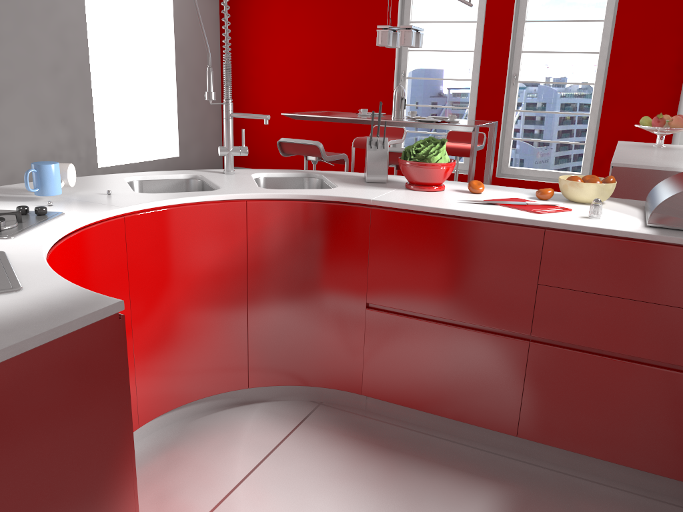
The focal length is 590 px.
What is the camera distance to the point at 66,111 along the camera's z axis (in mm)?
5898

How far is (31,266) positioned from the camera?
126 cm

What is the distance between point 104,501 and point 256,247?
3.92 feet

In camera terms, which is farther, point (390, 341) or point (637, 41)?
point (637, 41)

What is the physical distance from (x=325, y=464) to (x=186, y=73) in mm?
6395

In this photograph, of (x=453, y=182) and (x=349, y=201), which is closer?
(x=349, y=201)

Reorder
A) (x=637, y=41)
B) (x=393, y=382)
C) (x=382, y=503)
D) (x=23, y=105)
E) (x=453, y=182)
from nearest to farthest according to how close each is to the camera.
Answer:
(x=382, y=503) → (x=393, y=382) → (x=453, y=182) → (x=23, y=105) → (x=637, y=41)

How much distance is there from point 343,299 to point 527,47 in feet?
17.0

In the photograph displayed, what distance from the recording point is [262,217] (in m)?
2.18

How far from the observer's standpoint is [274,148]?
791 cm

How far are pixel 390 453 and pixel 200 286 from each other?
3.00 feet

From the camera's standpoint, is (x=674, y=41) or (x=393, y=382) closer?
(x=393, y=382)

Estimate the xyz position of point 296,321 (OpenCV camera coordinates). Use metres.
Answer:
(-0.18, 0.26, 2.31)

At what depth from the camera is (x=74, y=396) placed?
1020 mm

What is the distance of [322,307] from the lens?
2.29 metres

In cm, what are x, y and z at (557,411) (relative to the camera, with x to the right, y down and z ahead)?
(73, 53, 201)

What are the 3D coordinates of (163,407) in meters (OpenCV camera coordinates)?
(-0.65, 0.55, 2.15)

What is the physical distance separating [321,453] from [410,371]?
1.45ft

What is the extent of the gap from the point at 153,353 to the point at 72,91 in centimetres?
480

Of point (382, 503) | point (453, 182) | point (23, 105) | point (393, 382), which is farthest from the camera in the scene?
point (23, 105)

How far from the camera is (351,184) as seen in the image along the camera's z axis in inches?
95.0

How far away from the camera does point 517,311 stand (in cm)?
199

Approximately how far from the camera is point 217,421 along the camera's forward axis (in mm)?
2296
